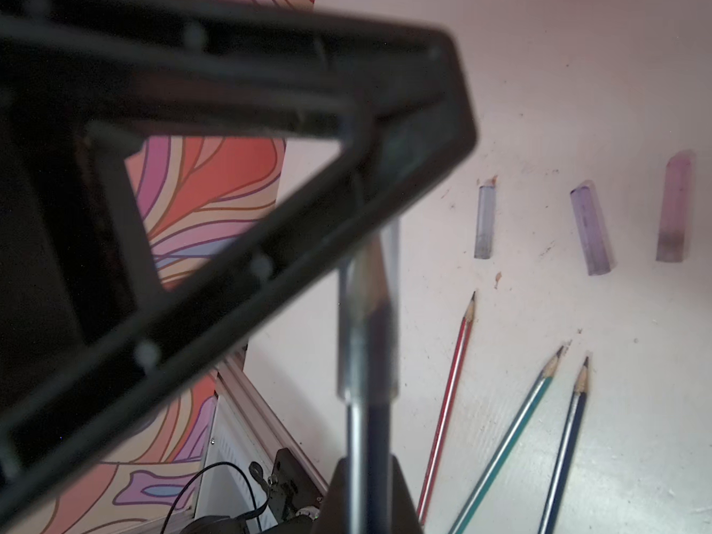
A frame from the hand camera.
From the viewpoint of this photo, point <179, 178> is 482 millimetres away.
The distance from the camera to point <448, 291> is 270 millimetres.
Of the two, point <587, 28> and point <441, 428>, the farther is point <441, 428>.
The depth of point <474, 216> is 259 millimetres.
The estimated depth of point <506, 354> from the camera is 231 millimetres.
